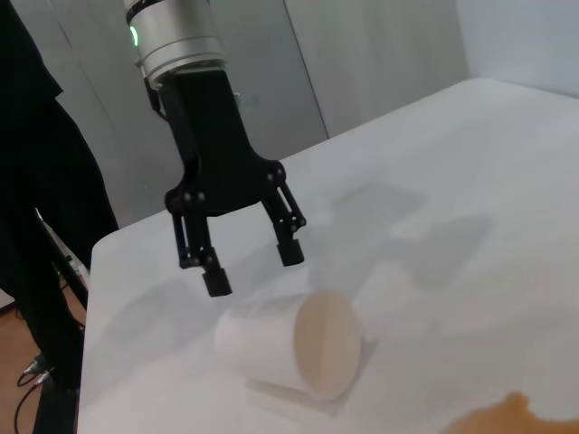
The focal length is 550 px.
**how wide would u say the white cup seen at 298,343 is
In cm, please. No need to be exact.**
6 centimeters

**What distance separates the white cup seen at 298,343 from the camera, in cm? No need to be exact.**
34 centimeters

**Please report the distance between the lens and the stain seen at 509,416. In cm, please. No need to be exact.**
32 centimeters

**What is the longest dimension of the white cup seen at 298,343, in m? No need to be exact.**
0.10 meters

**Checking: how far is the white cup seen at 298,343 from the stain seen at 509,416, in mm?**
129 millimeters

